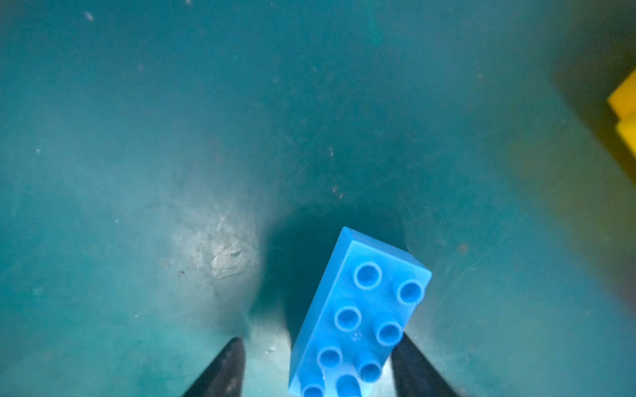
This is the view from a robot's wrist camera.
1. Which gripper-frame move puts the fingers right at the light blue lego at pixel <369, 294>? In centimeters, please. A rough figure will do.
right: 2 cm, up: 3 cm, back: 0 cm
